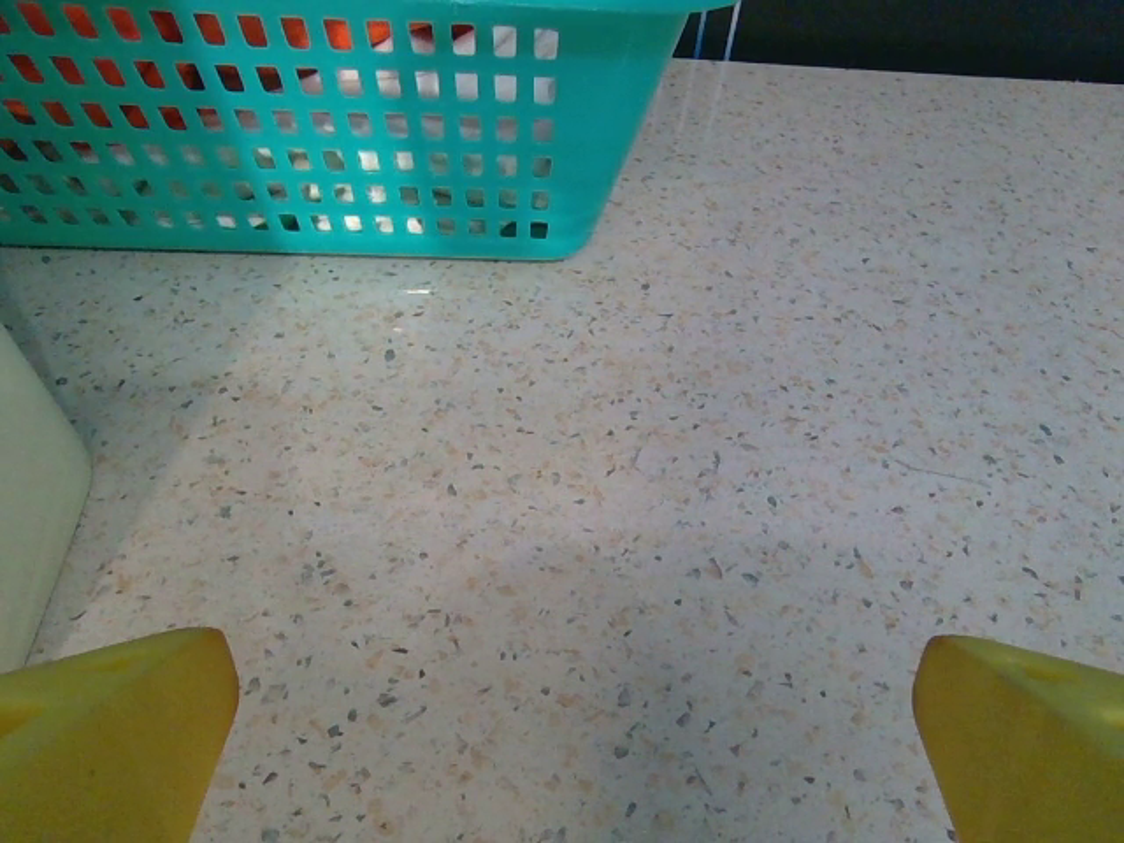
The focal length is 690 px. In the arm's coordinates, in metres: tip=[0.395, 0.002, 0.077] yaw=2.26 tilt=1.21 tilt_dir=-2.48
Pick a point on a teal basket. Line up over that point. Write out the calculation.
Teal basket: at (360, 127)
Where the gripper would land: (549, 795)
Error right in the picture ≈ -0.062 m
Error up in the picture ≈ 0.157 m
Picture right, in the arm's axes = (cos(yaw), sin(yaw)) = (cos(2.26), sin(2.26)) = (-0.636, 0.772)
Picture up, in the arm's axes = (-sin(yaw), cos(yaw)) = (-0.772, -0.636)
Move = error right × picture right + error up × picture up = -0.062 × (-0.636, 0.772) + 0.157 × (-0.772, -0.636) = (-0.082, -0.148) m
Goal = tip + move = (0.395, 0.002) + (-0.082, -0.148) = (0.313, -0.146) m
Length of the move = √((-0.082)² + (-0.148)²) = 0.169 m
Lined up before moving (within 0.02 m)? 0.169 ≥ 0.02, so no
